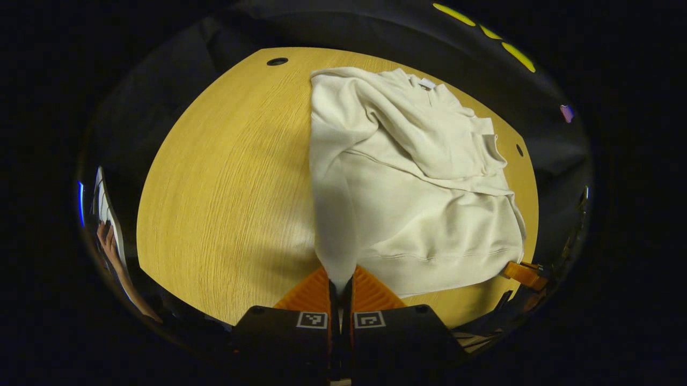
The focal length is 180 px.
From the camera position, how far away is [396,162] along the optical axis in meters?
0.16

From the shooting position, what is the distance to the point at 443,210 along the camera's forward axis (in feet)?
0.53

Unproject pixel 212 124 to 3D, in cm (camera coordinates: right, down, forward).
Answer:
(-16.9, -10.7, 15.4)

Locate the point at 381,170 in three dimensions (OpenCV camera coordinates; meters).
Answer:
(0.037, -0.030, 0.161)

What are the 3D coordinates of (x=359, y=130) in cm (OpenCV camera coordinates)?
(1.6, -7.5, 15.7)

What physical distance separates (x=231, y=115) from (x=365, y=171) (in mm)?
184

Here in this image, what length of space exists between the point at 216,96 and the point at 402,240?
311 millimetres

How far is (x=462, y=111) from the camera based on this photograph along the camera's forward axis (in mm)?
195

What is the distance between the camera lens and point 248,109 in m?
0.16

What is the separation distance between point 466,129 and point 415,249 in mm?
209

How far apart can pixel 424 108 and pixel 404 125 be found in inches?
3.27

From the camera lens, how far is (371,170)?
16.0cm

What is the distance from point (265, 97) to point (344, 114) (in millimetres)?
111

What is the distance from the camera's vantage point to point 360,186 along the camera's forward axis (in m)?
0.15

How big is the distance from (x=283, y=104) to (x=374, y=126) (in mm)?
113

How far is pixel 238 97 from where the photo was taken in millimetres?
158

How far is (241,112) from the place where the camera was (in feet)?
0.53

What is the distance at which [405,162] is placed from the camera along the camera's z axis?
0.542 feet
